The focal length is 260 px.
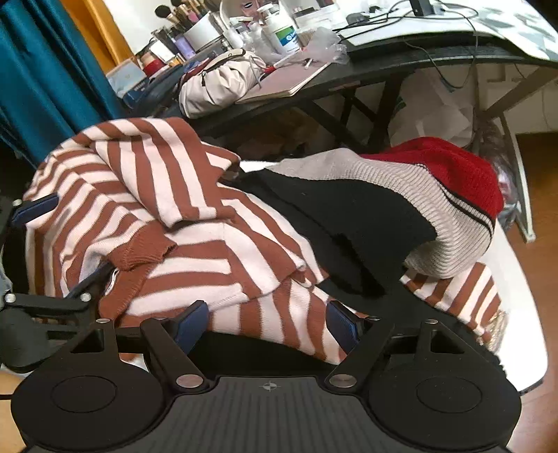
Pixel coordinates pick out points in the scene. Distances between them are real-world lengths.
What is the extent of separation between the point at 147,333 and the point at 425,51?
0.51 metres

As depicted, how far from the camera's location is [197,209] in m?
0.21

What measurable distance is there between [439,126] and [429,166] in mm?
480

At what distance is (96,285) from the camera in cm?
16.2

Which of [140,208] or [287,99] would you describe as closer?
[140,208]

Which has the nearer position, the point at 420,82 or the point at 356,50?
the point at 356,50

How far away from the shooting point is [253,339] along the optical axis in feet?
0.56

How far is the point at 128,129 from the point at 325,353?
31.5 cm

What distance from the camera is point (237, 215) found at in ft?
0.83

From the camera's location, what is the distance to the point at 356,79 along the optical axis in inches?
15.12

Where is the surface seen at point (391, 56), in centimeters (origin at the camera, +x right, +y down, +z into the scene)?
(23.8, -35.5, 35.7)

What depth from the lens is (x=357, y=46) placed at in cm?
37.7

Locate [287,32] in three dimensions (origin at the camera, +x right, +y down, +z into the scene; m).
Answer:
(0.062, -0.598, 0.555)

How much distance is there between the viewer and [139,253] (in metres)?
0.18

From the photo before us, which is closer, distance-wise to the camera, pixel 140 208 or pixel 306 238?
pixel 140 208

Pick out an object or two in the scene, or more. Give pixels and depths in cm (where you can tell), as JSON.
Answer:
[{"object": "wooden floor", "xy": [537, 167]}, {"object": "brown-and-white striped sweater", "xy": [181, 216], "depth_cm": 19.9}, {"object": "black desk", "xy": [366, 66], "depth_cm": 37.9}, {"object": "cream bag", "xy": [223, 83], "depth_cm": 48.5}]

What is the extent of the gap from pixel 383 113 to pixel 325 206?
1.266 feet

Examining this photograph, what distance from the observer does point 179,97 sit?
0.62m
